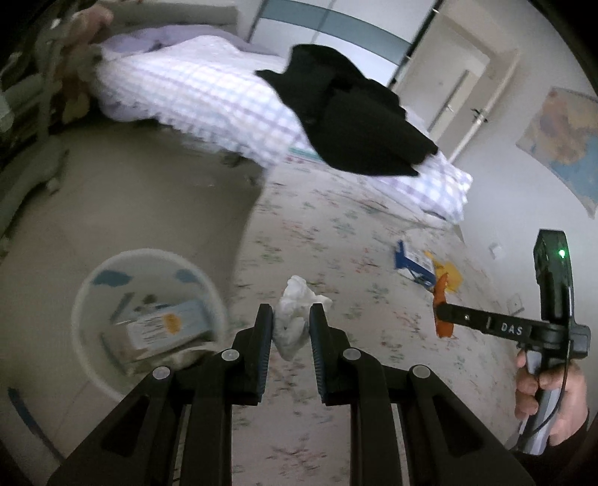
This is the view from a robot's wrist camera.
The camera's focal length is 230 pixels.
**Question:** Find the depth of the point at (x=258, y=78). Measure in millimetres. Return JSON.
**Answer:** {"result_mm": 489}

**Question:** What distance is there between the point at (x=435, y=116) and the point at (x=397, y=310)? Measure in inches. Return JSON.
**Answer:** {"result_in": 157.7}

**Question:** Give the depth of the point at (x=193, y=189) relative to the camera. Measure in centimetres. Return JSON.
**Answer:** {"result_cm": 73.5}

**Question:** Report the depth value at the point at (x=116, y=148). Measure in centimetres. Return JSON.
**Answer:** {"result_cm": 70.8}

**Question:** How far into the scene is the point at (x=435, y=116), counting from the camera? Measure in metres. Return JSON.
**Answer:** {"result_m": 2.734}

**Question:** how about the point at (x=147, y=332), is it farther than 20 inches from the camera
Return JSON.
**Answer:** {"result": false}

